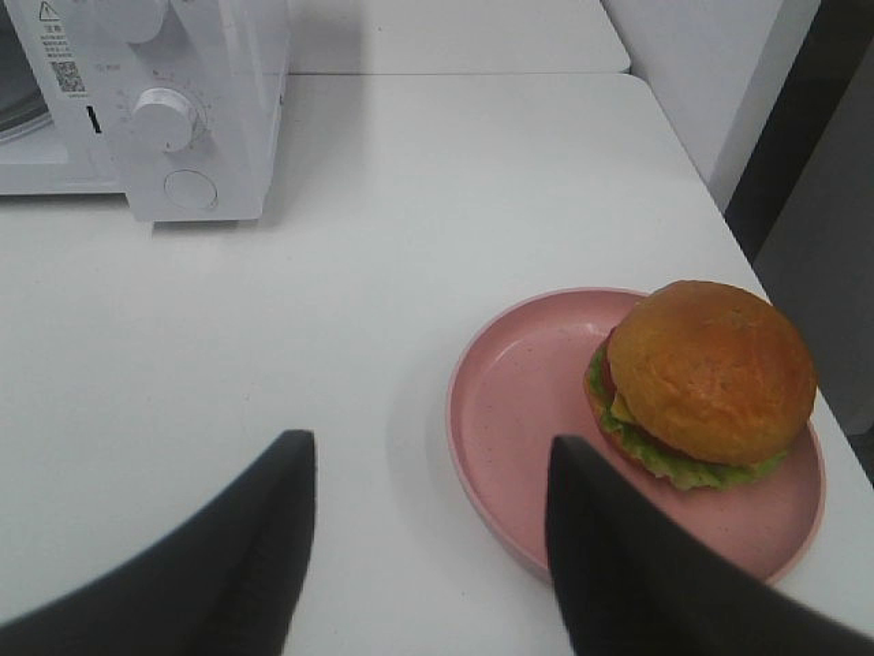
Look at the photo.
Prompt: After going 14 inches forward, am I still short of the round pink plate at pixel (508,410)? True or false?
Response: False

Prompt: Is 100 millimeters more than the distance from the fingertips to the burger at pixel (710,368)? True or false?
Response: False

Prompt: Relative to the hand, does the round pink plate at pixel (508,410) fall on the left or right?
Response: Right

